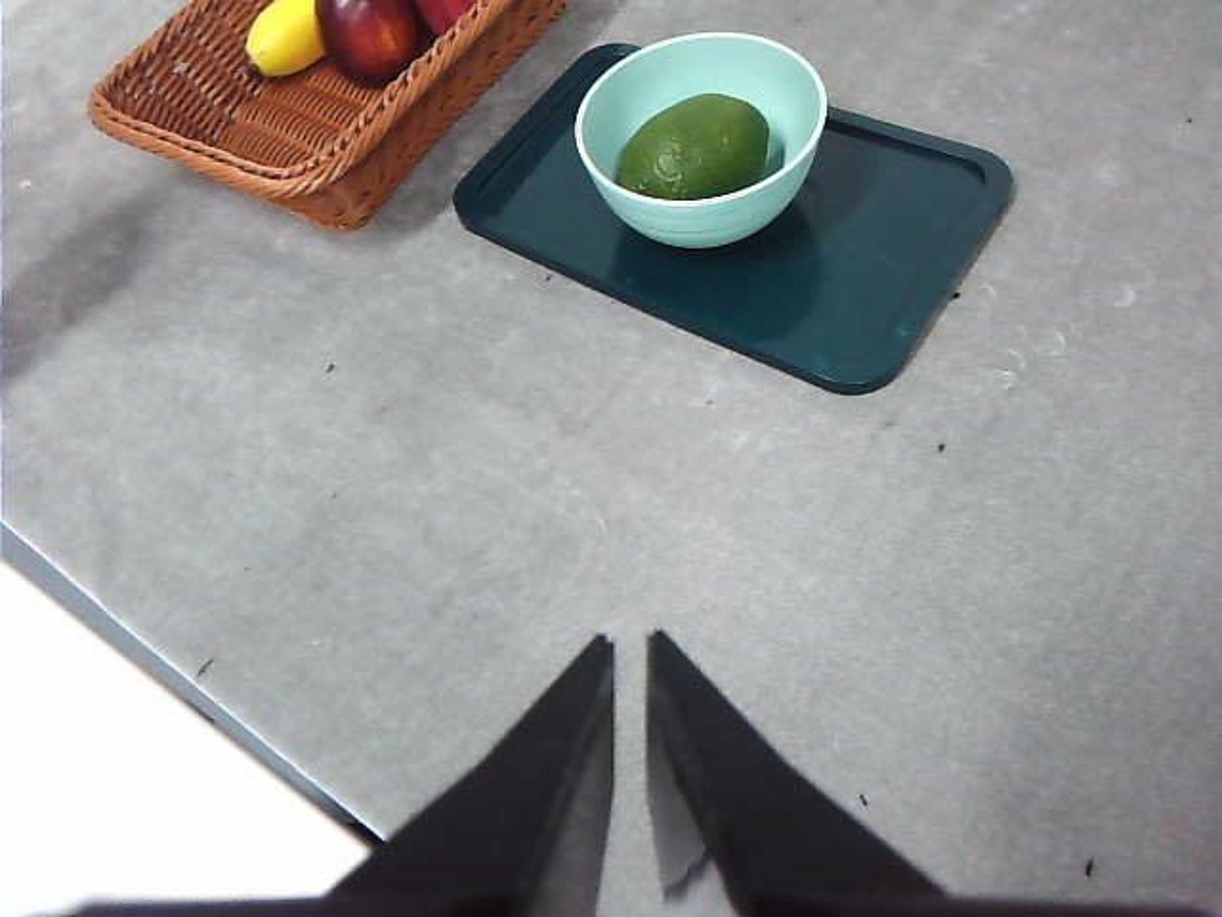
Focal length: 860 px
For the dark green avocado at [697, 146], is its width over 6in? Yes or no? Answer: No
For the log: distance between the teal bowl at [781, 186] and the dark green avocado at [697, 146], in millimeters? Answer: That's roughly 47mm.
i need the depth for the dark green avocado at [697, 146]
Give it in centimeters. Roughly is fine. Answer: Depth: 41cm.
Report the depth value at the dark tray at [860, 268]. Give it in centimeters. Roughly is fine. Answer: 42cm or so.
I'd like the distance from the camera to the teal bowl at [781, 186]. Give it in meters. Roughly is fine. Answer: Roughly 0.39m.
